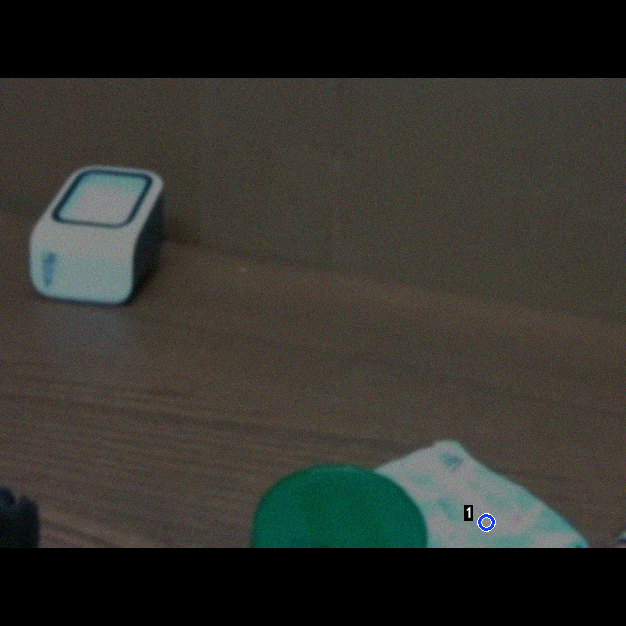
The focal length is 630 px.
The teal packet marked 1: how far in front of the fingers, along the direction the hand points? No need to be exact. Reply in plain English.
For the fingertips to be even with the teal packet marked 1, the arm must advance 171 millimeters.
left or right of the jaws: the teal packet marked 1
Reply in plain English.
Aligning the TCP with the teal packet marked 1 requires a shift to the right.
